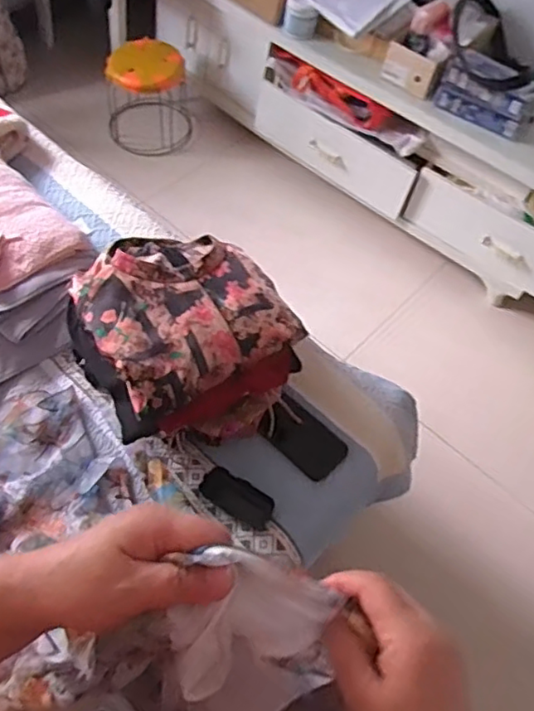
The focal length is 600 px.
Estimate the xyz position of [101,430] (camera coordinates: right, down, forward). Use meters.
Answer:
(-0.263, 0.118, 0.934)

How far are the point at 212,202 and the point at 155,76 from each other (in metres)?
0.43

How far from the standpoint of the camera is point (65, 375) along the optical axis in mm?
971

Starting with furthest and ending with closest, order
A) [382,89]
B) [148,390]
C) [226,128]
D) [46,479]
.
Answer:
[226,128] > [382,89] > [46,479] > [148,390]

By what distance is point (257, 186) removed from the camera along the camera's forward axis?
1986 mm

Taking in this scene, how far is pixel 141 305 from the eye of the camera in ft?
2.74

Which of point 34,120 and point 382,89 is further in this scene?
point 34,120

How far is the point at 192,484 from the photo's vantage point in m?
0.91

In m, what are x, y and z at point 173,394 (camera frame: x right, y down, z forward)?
(-0.124, 0.051, 0.784)

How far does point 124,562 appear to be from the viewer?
301 mm

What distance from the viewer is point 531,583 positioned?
147.4 cm

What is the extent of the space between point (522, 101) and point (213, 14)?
0.97 meters

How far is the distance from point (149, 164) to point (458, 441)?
4.246 ft

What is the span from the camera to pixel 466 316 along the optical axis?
1.80 meters

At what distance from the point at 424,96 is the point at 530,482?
105.0cm

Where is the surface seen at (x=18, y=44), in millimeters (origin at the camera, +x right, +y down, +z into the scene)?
(-902, -1131, 2072)

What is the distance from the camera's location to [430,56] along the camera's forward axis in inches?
61.45

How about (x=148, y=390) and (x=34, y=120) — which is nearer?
(x=148, y=390)

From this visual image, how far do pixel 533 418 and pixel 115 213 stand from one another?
1.25 meters

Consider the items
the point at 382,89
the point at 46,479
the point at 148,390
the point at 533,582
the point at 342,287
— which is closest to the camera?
the point at 148,390

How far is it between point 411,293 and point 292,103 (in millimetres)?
675

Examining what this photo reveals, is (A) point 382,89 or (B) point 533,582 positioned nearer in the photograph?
(B) point 533,582

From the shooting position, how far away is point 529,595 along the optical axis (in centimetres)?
146.2
